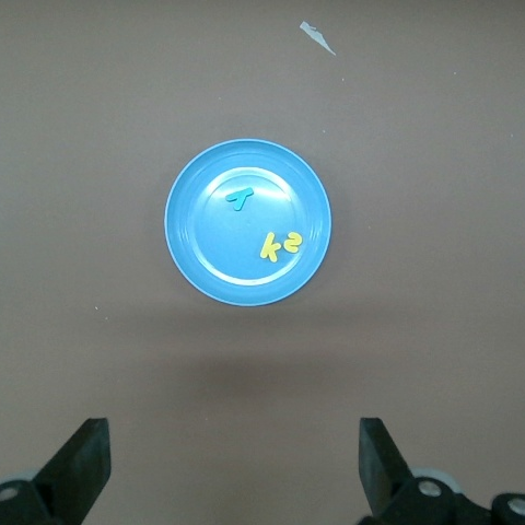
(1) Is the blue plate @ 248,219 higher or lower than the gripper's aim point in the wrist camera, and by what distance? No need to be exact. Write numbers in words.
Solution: Nine centimetres up.
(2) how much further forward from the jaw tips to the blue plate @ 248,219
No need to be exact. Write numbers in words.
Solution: Thirty-seven centimetres.
